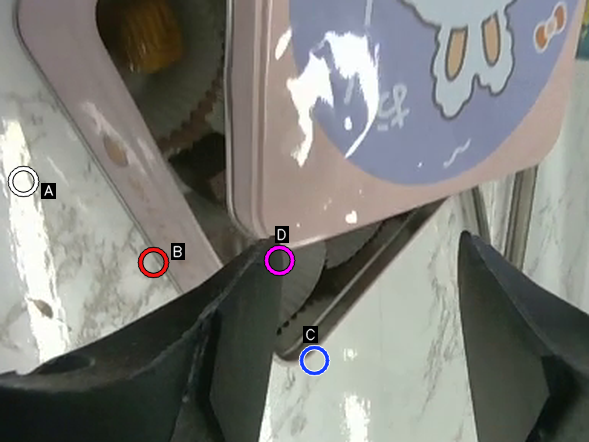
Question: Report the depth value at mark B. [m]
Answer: 0.277

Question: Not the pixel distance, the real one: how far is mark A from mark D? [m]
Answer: 0.135

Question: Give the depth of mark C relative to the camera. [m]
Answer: 0.366

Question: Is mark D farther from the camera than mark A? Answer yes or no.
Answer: No

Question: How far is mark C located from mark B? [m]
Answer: 0.133

